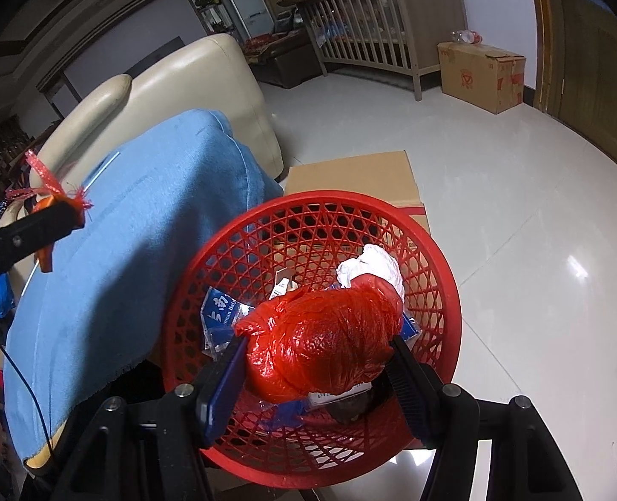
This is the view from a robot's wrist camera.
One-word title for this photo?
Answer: Decluttering
How far from the camera would you say the crumpled red plastic bag at pixel 323,343 is?
Answer: about 9.6 cm
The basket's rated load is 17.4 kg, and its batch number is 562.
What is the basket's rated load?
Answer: 17.4 kg
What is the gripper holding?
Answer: A crumpled red plastic bag
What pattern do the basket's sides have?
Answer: The basket's sides have an open lattice pattern of holes.
